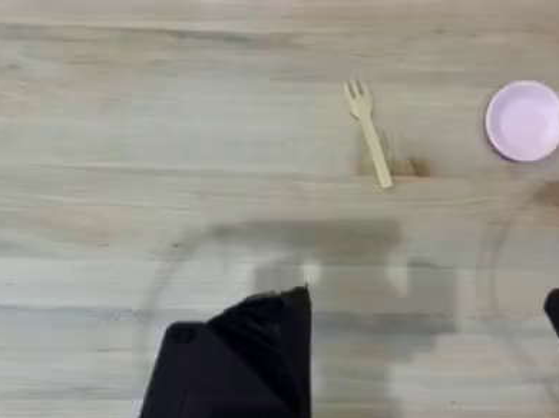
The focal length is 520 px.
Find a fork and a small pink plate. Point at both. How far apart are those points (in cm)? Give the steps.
Fork: pixel (359, 92), depth ≈ 51.5 cm
Small pink plate: pixel (526, 113), depth ≈ 51.7 cm
Difference in the image plane ≈ 16.8 cm
Depth difference = 51.7 − 51.5 = 0.2 cm
Total distance = √(difference in the image plane² + depth difference²) = √(16.8² + 0.2²) = 16.8 cm
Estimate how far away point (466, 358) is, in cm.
52.3
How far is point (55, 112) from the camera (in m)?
0.506
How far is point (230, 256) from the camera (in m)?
0.513
